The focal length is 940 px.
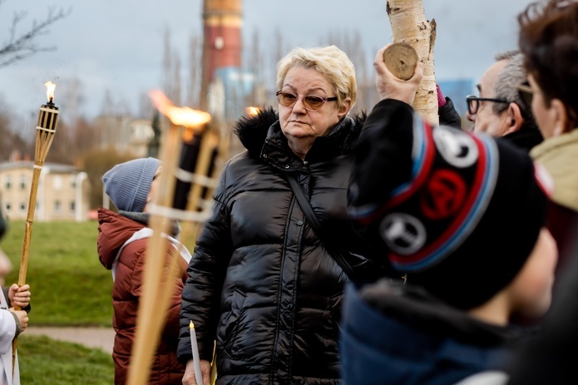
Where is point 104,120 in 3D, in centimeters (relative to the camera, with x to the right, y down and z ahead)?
(-1315, -509, 6702)

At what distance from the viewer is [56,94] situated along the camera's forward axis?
5.58 m

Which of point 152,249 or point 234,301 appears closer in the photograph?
point 152,249

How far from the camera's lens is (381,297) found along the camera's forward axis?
166 centimetres

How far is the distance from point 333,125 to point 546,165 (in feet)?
6.74

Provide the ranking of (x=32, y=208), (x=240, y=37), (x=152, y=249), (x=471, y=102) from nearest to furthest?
(x=152, y=249) → (x=471, y=102) → (x=32, y=208) → (x=240, y=37)

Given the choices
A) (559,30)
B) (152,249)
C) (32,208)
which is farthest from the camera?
(32,208)

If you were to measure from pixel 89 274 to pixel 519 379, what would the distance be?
15.4m

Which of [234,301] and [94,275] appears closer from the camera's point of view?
[234,301]

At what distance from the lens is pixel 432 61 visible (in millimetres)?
3792

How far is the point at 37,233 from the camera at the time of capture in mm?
22857

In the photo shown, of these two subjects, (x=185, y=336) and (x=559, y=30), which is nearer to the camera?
(x=559, y=30)

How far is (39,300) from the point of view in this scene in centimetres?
1475

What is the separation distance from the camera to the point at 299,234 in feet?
12.5

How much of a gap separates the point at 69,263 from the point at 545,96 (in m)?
15.8

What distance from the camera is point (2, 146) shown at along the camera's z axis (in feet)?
214

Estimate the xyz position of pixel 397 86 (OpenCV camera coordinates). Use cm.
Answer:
(32, -31, 281)

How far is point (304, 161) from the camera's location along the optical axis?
402cm

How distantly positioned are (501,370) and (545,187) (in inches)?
17.9

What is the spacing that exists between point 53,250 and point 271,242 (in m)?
15.8

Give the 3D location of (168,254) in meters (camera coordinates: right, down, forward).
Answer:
(-0.59, 0.31, 4.64)

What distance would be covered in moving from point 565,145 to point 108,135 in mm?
61811

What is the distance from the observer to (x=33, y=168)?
492cm
